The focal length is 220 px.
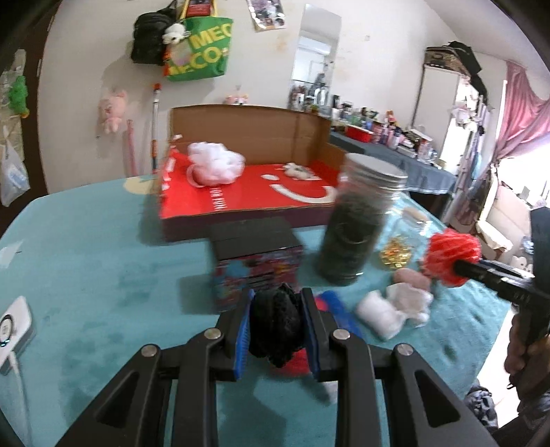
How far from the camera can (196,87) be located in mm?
1006

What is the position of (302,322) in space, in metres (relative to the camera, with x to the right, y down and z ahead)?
(0.013, 0.048, 0.096)

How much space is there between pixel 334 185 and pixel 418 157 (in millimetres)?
1186

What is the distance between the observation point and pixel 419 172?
3.423 ft

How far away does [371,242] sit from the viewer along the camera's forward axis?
18.6cm

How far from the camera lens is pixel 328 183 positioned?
461mm

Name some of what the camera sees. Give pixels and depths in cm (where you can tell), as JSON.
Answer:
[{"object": "dark patterned box", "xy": [256, 263], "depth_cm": 14.6}, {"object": "white pouf", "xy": [216, 165], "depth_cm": 33.5}, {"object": "open cardboard box", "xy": [248, 204]}]

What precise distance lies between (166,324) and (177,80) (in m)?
1.19

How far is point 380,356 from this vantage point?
0.06 metres

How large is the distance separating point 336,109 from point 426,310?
1.38m

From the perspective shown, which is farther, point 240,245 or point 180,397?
point 240,245

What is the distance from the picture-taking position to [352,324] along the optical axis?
15.5 cm

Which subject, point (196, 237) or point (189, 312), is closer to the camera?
point (189, 312)

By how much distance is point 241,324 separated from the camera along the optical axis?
80 mm

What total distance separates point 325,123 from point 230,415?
0.55 meters

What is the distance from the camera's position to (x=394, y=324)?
0.16 m

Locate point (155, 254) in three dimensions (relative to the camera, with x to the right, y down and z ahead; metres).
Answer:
(-0.134, 0.032, 0.212)

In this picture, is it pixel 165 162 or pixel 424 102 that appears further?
pixel 424 102
